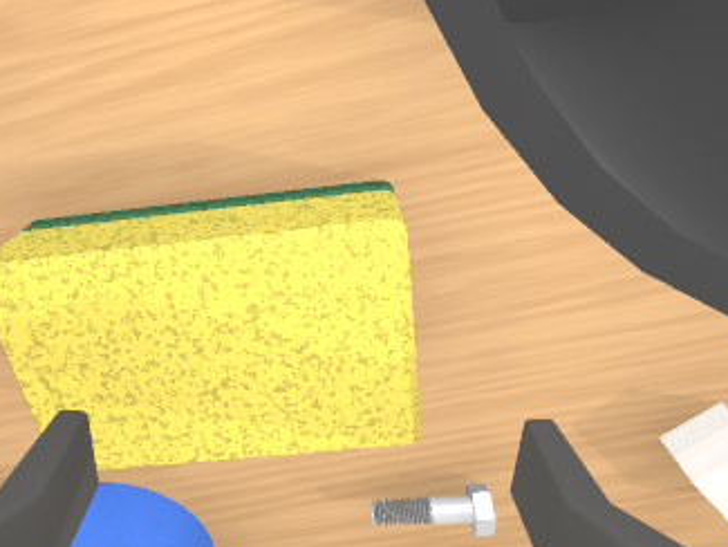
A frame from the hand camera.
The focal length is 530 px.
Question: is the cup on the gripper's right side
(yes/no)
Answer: Yes.

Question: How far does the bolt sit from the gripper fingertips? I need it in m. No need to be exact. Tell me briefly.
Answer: About 0.07 m.

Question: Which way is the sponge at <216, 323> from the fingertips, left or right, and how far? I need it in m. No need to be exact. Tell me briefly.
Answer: 0.02 m left, roughly.

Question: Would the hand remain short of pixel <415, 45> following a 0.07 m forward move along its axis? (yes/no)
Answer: No.

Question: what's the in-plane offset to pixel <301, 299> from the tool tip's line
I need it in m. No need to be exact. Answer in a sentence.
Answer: Correction is 0.00 m left and 0.03 m up.

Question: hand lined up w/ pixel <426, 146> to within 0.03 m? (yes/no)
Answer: No.

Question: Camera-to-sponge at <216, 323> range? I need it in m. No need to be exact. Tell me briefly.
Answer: About 0.12 m.

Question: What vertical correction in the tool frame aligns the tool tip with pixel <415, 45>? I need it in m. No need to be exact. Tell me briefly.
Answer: 0.08 m up.

